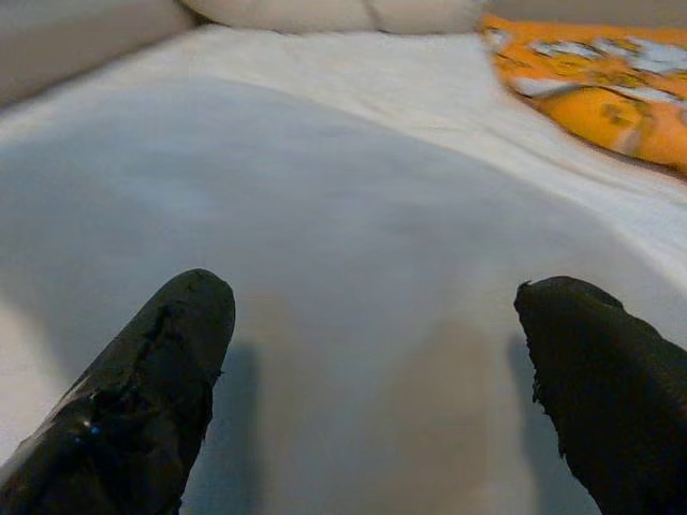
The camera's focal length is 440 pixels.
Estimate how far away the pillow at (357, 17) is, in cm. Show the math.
Physical size ~ 62.1 cm
Opposite edges: (208, 17), (479, 17)
Size in pixels = 479 - 208 = 271 px
Distance = focal length * physical size / size in pixels = 440 * 62.1 / 271 = 100.8 cm
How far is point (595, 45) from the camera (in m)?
0.83
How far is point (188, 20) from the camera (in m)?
0.97
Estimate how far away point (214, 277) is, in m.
0.10
